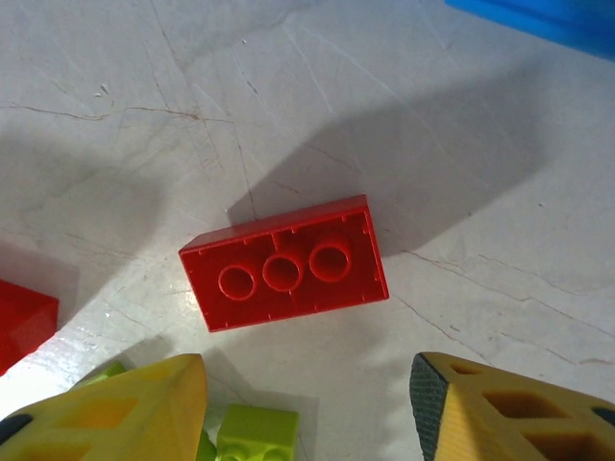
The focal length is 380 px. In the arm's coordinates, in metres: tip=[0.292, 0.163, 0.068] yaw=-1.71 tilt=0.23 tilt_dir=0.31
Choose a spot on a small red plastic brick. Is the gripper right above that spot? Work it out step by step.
Small red plastic brick: pixel (306, 261)
Where the gripper would land: (318, 311)
Error right in the picture ≈ -0.004 m
Error up in the picture ≈ 0.017 m
Picture right, in the arm's axes = (cos(yaw), sin(yaw)) = (cos(-1.71), sin(-1.71)) = (-0.139, -0.990)
Picture up, in the arm's axes = (-sin(yaw), cos(yaw)) = (0.990, -0.139)
Move = error right × picture right + error up × picture up = -0.004 × (-0.139, -0.990) + 0.017 × (0.990, -0.139) = (0.017, 0.002) m
Goal = tip + move = (0.292, 0.163) + (0.017, 0.002) = (0.309, 0.165) m
Length of the move = √(0.017² + 0.002²) = 0.017 m
Lined up (within 0.02 m)? 0.017 < 0.02, so yes
